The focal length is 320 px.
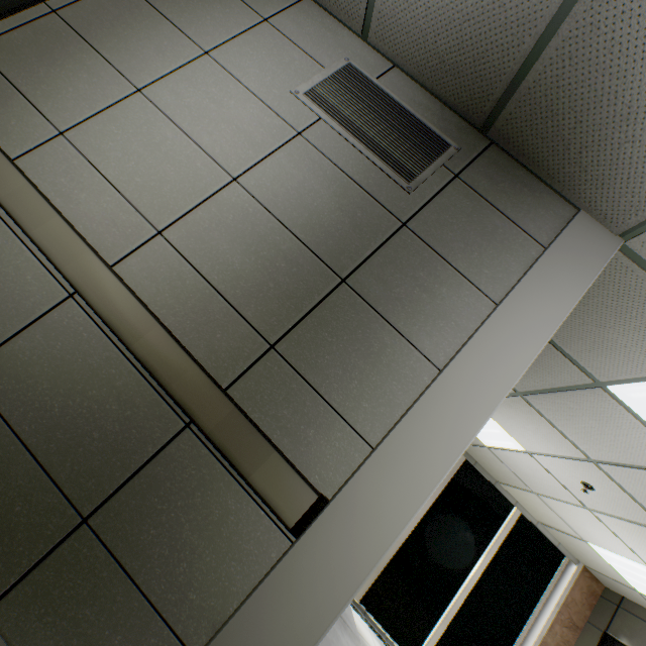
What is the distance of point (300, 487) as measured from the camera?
1.30 m

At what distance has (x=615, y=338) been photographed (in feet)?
7.50

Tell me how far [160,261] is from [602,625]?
8637 millimetres

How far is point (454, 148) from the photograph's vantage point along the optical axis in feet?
6.37

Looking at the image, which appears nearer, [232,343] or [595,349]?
[232,343]

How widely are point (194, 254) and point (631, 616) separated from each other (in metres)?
8.44

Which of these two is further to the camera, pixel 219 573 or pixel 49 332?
pixel 49 332

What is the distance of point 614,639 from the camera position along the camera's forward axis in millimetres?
5082

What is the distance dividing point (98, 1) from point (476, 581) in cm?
879

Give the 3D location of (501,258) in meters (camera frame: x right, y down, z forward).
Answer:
(0.97, -0.35, 1.76)

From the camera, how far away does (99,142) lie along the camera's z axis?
5.68ft

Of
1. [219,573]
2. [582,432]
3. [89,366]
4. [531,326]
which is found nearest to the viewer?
[219,573]

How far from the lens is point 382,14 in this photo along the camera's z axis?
1.93 metres

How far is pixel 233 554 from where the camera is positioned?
126 cm

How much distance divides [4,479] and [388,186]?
220 cm

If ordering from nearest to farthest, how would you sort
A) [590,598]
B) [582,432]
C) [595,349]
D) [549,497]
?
[595,349] < [582,432] < [549,497] < [590,598]

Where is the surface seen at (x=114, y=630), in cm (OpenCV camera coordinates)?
(-75, 110, 116)

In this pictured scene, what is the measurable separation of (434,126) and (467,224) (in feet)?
2.25

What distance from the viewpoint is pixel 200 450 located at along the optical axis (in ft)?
4.43

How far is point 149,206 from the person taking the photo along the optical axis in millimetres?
1651

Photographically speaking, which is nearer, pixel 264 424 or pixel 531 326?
pixel 264 424

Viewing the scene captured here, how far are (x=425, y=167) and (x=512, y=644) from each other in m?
7.99

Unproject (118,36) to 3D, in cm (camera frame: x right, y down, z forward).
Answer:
(-124, -173, 196)
